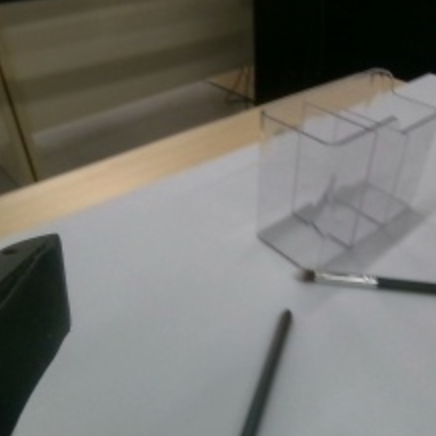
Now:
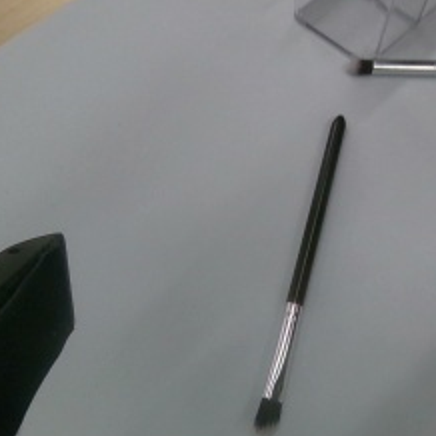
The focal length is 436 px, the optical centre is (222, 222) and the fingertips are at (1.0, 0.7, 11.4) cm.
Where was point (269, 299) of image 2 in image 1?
out of view
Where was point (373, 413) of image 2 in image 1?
out of view
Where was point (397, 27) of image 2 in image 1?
[333, 249]
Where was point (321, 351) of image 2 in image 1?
out of view
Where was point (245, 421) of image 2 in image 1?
out of view
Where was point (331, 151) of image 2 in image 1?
[278, 336]
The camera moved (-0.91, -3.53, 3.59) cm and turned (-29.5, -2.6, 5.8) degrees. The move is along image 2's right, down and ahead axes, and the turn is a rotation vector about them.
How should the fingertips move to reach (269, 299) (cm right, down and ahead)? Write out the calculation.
Match in image 1: out of view, so can't triangulate
Depth ≈ 19.4 cm
Right of the camera = (x - centre x) · depth / focal length = (269 - 222) · 19.4 / 436 = 2.1 cm
Down from the camera = (y - centre y) · depth / focal length = (299 - 222) · 19.4 / 436 = 3.4 cm
From the fingertips = (right, down, depth) - fingertips = (2.1, 3.4, 19.4) - (1.0, 0.7, 11.4) = (1.1, 2.7, 8.0) cm
Between the fingers? no
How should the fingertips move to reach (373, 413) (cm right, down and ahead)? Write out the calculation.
Match in image 1: out of view, so can't triangulate
Depth ≈ 17.3 cm
Right of the camera = (x - centre x) · depth / focal length = (373 - 222) · 17.3 / 436 = 6.0 cm
Down from the camera = (y - centre y) · depth / focal length = (413 - 222) · 17.3 / 436 = 7.6 cm
From the fingertips = (right, down, depth) - fingertips = (6.0, 7.6, 17.3) - (1.0, 0.7, 11.4) = (5.0, 6.9, 5.9) cm
Between the fingers? no
